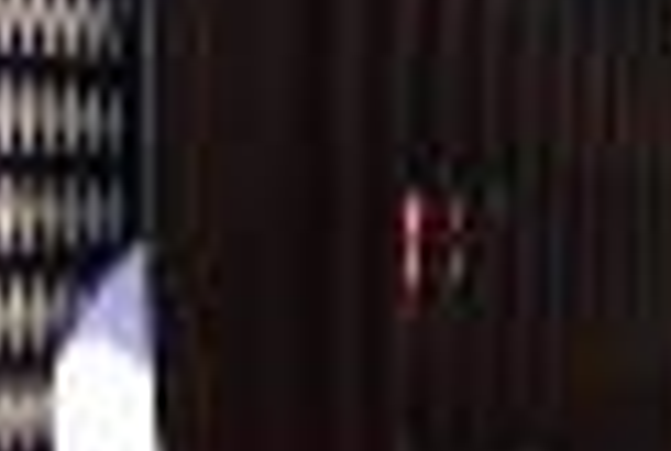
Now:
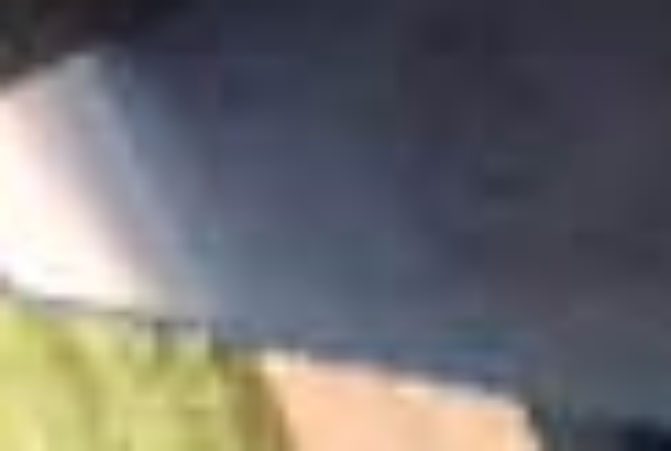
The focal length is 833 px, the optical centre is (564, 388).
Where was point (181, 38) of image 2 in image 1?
out of view
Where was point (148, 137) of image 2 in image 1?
out of view
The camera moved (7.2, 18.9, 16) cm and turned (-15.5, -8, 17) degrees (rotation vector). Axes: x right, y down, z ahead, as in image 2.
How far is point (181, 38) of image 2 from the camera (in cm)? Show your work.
Same point in image 1: out of view, so can't triangulate
Depth by eye ≈ 23.1 cm
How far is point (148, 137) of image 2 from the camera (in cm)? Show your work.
Same point in image 1: out of view, so can't triangulate
Depth by eye ≈ 27.3 cm
